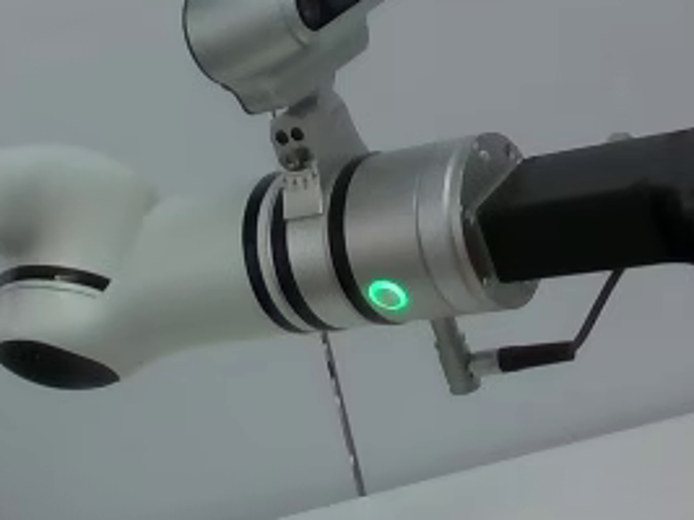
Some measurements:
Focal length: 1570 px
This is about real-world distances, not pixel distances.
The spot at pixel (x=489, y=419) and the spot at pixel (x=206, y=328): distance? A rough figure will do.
Close to 32 cm.
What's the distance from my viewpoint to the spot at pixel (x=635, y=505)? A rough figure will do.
Close to 76 cm.
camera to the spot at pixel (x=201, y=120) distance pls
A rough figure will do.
I'd say 85 cm.
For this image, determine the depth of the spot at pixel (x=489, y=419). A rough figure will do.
I'd say 88 cm.
